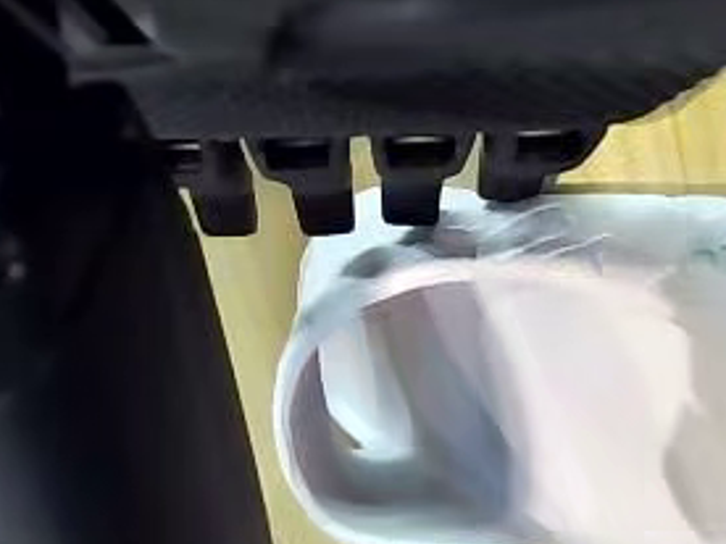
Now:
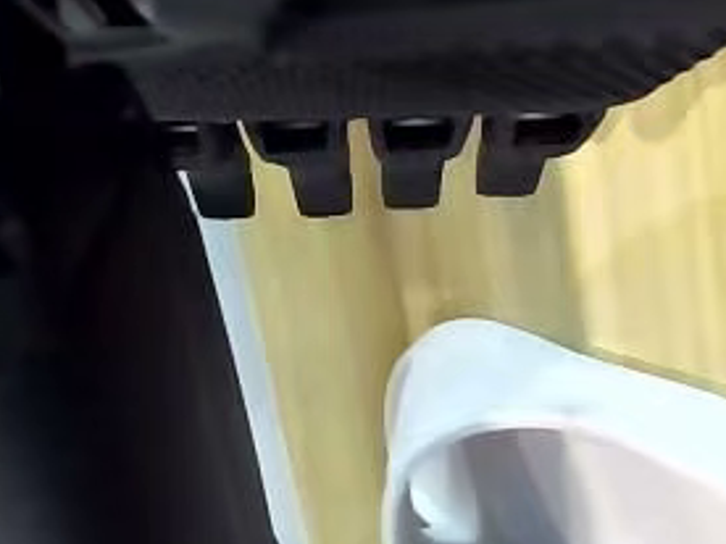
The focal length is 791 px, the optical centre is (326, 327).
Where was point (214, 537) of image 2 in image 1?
on the gripper
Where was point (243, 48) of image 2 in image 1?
on the gripper
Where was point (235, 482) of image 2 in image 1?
on the gripper
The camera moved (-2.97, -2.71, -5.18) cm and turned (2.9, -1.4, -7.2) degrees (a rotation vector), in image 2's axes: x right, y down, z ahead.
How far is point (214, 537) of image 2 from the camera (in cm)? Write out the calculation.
In image 1: it moves with the camera, so can't triangulate
Depth ≈ 6.4 cm
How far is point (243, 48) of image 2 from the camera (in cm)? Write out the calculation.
In image 1: it moves with the camera, so can't triangulate
Depth ≈ 5.2 cm
